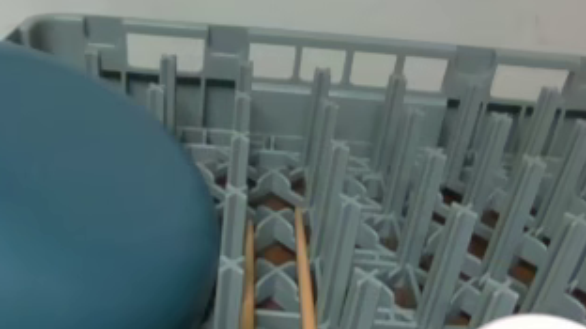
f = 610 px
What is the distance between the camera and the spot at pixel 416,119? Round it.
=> About 43 centimeters.
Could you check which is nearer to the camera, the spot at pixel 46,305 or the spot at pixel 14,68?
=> The spot at pixel 46,305.
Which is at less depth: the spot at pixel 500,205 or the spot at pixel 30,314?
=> The spot at pixel 30,314.
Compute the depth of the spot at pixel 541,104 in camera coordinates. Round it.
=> About 45 centimeters.
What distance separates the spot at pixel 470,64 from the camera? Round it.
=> About 48 centimeters.
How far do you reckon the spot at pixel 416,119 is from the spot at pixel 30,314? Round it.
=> About 30 centimeters.
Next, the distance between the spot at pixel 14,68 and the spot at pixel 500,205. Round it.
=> About 32 centimeters.
